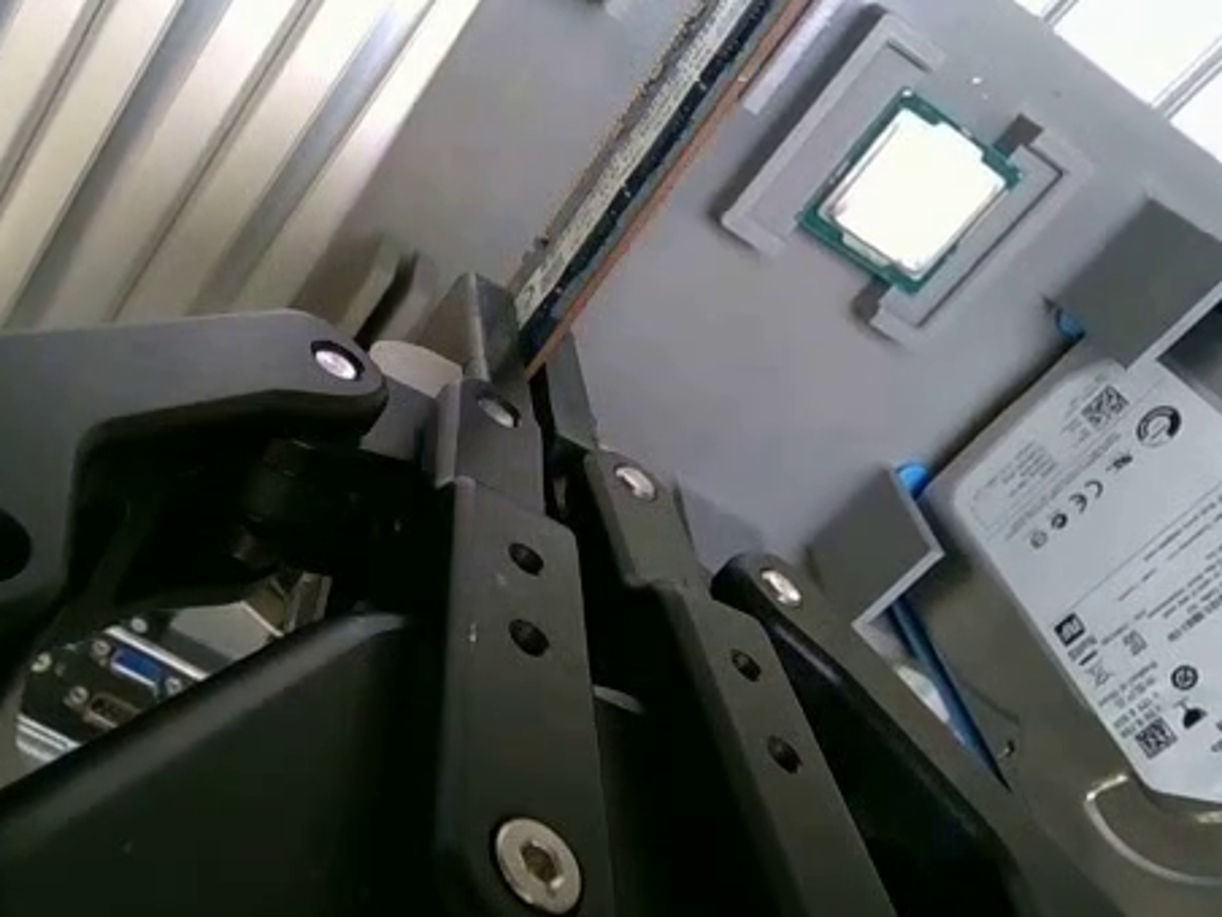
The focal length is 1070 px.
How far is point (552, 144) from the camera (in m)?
0.26
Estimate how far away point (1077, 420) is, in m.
0.26
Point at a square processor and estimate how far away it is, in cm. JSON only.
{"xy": [917, 182], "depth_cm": 24.4}
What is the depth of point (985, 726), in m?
0.24
